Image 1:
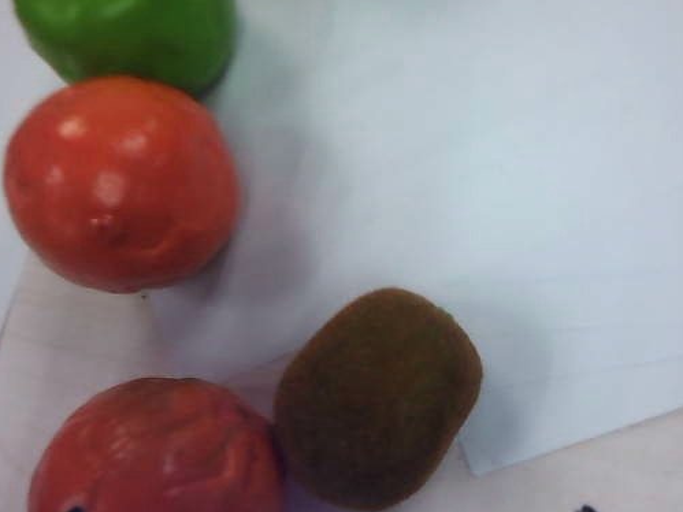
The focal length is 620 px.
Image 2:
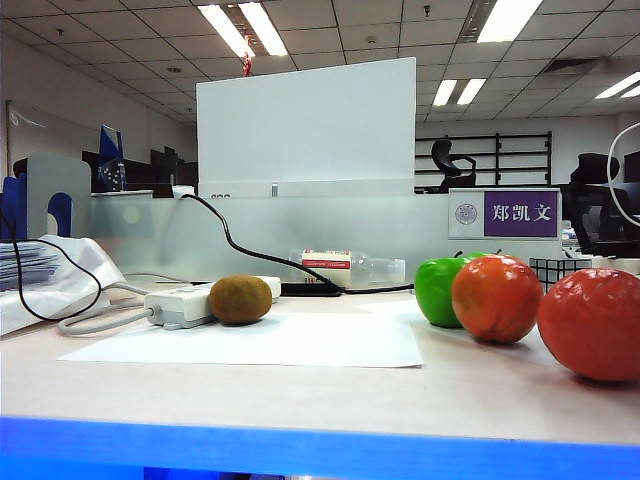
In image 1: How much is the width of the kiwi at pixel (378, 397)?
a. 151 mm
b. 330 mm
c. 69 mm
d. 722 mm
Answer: c
